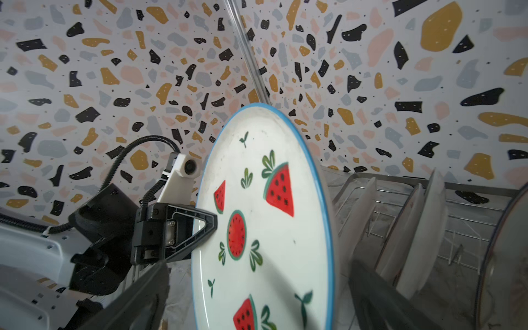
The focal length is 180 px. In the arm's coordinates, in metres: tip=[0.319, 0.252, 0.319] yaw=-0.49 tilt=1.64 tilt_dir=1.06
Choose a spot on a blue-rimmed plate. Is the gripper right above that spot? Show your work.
Blue-rimmed plate: at (264, 273)
Spot straight below the gripper: (276, 307)
Offset right in the picture: about -0.006 m
Offset up in the picture: about 0.022 m
Picture right, in the arm's axes = (cos(yaw), sin(yaw)) = (cos(-0.49), sin(-0.49)) = (0.882, -0.471)
Picture up, in the arm's axes = (-sin(yaw), cos(yaw)) = (0.471, 0.882)
Move = offset right * picture right + offset up * picture up = -0.006 * (0.882, -0.471) + 0.022 * (0.471, 0.882) = (0.005, 0.022) m
New position = tip + move = (0.319, 0.252) + (0.005, 0.022) = (0.324, 0.274) m
Distance to move = sqrt(0.005^2 + 0.022^2) = 0.023 m
Lined up (within 0.02 m)? 0.023 >= 0.02, so no
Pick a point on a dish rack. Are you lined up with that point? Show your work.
Dish rack: at (444, 299)
Spot straight below the gripper: (276, 307)
Offset right in the picture: about 0.197 m
Offset up in the picture: about 0.117 m
Picture right, in the arm's axes = (cos(yaw), sin(yaw)) = (cos(-0.49), sin(-0.49)) = (0.882, -0.471)
Picture up, in the arm's axes = (-sin(yaw), cos(yaw)) = (0.471, 0.882)
Move = offset right * picture right + offset up * picture up = 0.197 * (0.882, -0.471) + 0.117 * (0.471, 0.882) = (0.229, 0.010) m
New position = tip + move = (0.319, 0.252) + (0.229, 0.010) = (0.548, 0.262) m
Distance to move = sqrt(0.229^2 + 0.010^2) = 0.229 m
Lined up (within 0.02 m)? 0.229 >= 0.02, so no
